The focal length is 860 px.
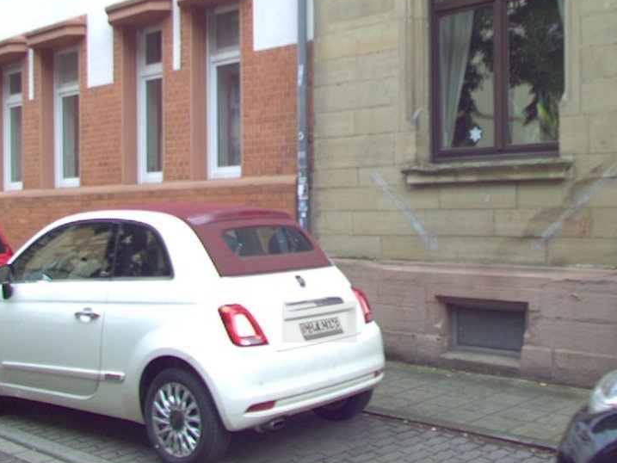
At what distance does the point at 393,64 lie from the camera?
7771 mm

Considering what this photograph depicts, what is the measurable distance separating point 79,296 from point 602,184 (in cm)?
384

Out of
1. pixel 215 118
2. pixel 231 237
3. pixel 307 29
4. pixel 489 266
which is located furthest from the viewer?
pixel 215 118

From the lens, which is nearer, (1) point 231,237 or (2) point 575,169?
(1) point 231,237

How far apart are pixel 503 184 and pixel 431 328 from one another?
4.53 feet

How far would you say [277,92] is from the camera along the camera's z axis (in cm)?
883

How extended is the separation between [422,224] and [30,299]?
3459 millimetres

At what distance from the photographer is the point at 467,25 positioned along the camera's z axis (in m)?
8.01

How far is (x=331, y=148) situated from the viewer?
8.33 metres

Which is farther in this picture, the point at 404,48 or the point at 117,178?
the point at 117,178

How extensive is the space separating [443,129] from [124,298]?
12.4 feet

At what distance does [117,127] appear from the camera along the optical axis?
10.9 meters

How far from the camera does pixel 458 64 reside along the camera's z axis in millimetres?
8090

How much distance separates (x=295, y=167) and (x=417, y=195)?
159cm

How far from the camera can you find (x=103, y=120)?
1113 centimetres

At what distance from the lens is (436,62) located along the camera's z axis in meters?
7.81

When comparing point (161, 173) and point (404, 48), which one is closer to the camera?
point (404, 48)

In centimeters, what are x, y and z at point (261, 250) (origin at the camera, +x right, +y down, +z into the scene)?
(-28, 11, 515)

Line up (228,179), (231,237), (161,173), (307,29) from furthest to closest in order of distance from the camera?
(161,173), (228,179), (307,29), (231,237)

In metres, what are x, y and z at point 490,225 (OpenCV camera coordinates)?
(1.51, -0.06, 7.11)

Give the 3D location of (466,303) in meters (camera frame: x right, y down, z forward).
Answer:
(1.35, 0.59, 7.30)

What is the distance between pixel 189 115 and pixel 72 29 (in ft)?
8.79

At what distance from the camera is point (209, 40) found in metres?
9.98
